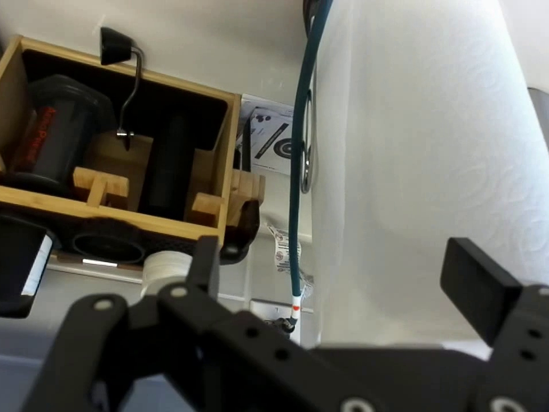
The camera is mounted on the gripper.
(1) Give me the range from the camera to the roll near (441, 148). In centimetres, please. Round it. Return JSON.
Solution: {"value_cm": 23}
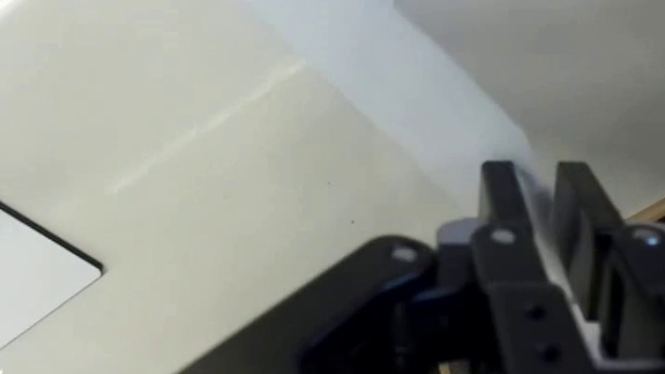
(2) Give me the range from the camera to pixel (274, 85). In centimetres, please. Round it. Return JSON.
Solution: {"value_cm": 39}
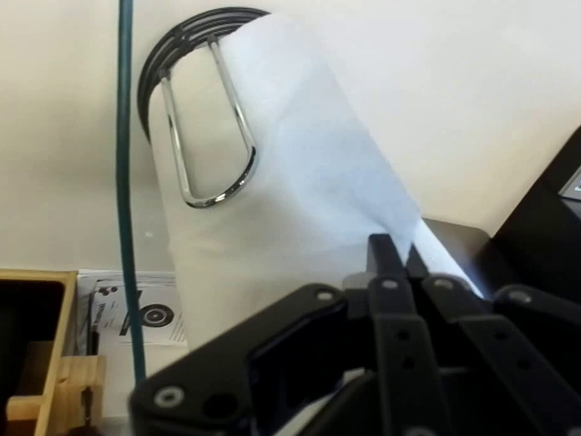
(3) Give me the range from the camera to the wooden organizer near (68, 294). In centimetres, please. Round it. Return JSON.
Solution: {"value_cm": 49}
